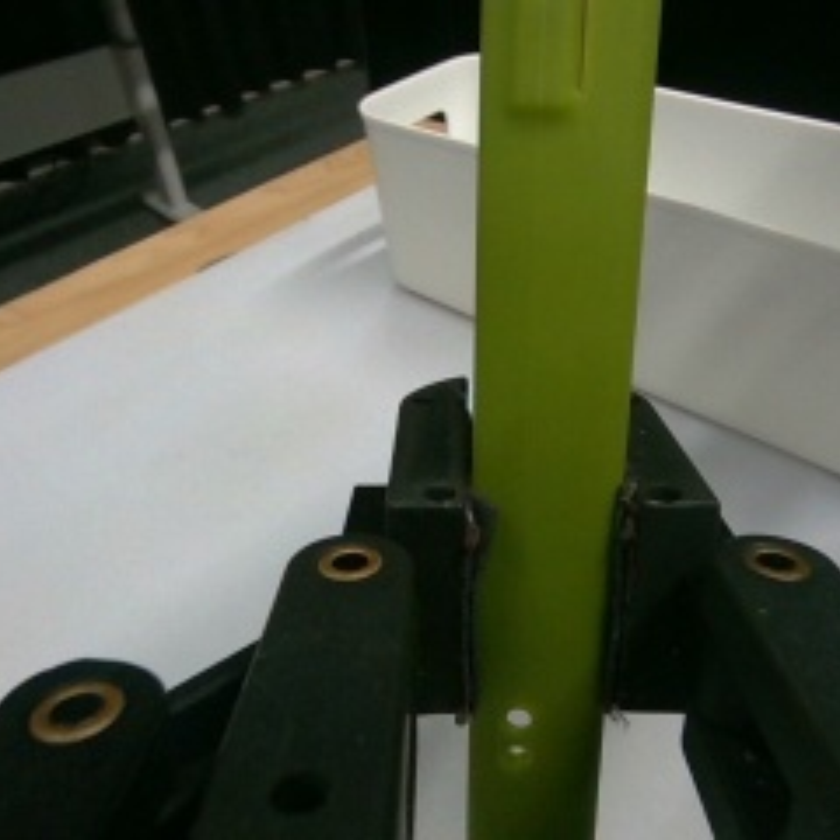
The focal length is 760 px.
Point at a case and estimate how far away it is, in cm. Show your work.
Pixel: (565, 316)
Endpoints: (477, 418), (627, 421)
Size in the image = sqrt((627 - 477)**2 + (421 - 418)**2) = 150 px
Actual size ~ 1.6 cm
Depth = focal length * actual size / size in the image = 760 * 1.6 / 150 = 8.1 cm
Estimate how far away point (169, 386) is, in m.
0.351
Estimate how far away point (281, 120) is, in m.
2.273
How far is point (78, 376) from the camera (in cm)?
36.1
